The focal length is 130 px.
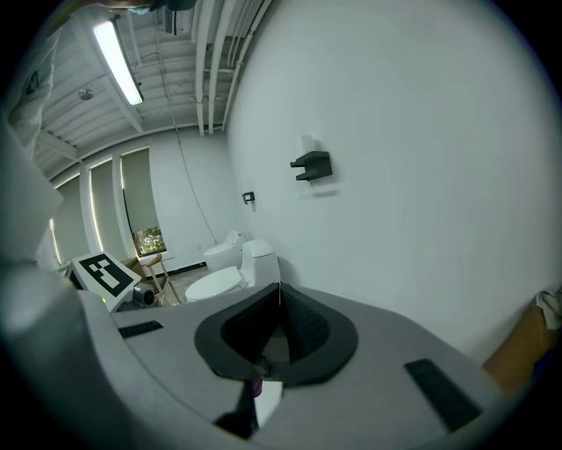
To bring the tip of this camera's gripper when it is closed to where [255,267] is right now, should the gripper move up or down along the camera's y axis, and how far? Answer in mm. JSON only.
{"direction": "down", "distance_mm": 249}

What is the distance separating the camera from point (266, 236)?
4.846 ft

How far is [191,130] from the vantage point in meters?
2.05

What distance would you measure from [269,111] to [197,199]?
2144mm

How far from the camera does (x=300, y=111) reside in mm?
542

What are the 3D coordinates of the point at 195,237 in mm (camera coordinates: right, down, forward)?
(-1668, 285, 2288)

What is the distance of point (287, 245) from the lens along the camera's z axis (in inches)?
41.83

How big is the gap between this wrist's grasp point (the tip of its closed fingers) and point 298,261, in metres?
0.90

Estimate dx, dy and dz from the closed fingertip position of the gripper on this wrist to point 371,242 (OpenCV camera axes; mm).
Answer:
(333, 17, 325)

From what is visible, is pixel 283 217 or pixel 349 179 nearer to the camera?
pixel 349 179

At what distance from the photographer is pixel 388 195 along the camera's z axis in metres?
0.34

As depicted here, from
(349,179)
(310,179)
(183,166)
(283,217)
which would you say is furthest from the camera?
(183,166)

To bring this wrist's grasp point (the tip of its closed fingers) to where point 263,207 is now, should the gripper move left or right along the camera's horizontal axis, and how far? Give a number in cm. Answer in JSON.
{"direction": "left", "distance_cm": 17.6}

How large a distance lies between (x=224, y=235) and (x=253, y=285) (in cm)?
188.3

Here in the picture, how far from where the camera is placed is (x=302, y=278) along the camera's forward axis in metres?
0.96

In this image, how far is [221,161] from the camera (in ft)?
7.74

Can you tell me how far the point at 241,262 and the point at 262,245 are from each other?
3.382 ft

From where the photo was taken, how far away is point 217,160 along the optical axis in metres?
2.33

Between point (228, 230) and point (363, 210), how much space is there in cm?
249.0

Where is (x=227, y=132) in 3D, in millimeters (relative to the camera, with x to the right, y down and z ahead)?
(-1027, -1722, 2135)

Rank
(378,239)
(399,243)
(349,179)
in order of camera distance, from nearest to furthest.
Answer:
(399,243) → (378,239) → (349,179)

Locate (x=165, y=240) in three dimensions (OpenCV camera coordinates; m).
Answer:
(-2.220, 0.333, 2.045)

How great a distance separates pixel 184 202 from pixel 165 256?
112.5cm

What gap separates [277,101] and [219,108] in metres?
2.12

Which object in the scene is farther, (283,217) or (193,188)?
(193,188)

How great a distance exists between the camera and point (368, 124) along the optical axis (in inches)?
12.58

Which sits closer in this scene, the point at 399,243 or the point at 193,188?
the point at 399,243
